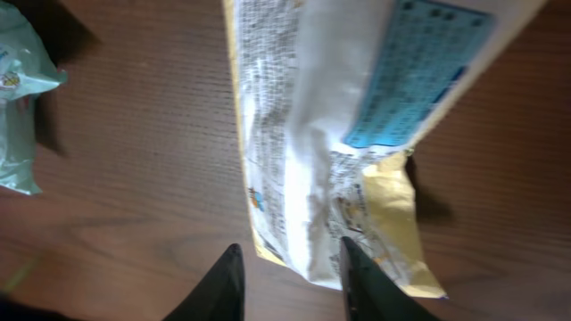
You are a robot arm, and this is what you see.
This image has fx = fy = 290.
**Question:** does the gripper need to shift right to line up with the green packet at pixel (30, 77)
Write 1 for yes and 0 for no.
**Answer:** 0

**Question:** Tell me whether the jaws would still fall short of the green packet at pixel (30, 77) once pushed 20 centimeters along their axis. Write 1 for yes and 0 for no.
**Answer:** 0

